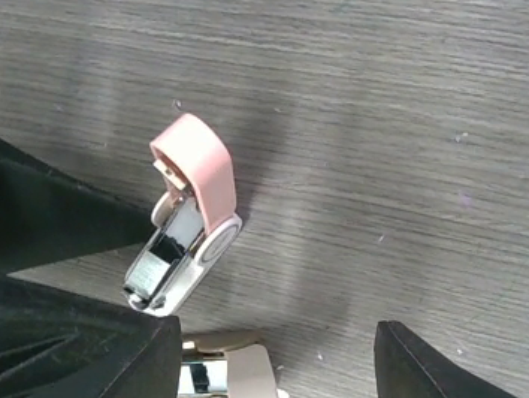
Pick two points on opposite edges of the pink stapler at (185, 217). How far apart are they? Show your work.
Real size ≈ 3.6 cm
Edges: (153, 211), (241, 228)
Size in the image = √((241 − 153)² + (228 − 211)²) = 90 px
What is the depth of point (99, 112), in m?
0.26
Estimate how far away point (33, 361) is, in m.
0.19
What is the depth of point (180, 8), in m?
0.24
